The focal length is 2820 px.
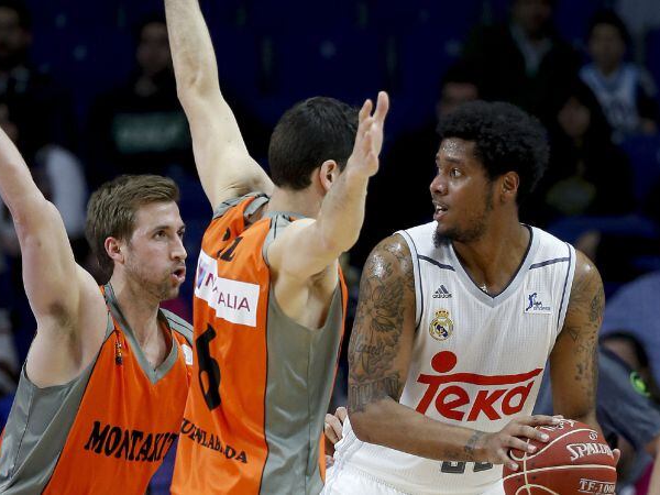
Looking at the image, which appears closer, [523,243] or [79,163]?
[523,243]

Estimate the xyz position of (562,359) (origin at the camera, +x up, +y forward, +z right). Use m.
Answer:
(-0.39, 9.73, 0.80)

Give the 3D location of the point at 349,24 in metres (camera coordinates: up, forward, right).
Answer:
(1.65, 20.83, 0.14)

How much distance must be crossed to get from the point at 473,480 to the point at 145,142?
29.2ft

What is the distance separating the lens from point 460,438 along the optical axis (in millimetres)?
8574

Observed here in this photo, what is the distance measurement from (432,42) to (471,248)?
36.9ft

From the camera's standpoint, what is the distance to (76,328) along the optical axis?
352 inches

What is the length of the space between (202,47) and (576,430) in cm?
292

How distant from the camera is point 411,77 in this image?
20.6m

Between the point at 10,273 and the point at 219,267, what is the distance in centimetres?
927

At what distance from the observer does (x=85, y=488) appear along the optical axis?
9252 mm

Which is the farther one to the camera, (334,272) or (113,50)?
(113,50)

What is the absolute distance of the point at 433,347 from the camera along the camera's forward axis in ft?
31.0

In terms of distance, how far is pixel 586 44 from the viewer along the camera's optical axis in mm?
20765

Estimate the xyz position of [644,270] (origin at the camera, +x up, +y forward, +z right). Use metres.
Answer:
(-0.14, 17.81, 1.98)

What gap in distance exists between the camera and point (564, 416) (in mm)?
9796

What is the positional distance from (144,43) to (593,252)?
3.48 meters

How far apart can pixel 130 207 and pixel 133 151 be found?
28.9ft

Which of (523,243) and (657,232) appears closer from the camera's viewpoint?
(523,243)

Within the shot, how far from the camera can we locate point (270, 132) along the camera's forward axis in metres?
18.6

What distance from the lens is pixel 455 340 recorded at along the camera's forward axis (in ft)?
31.0
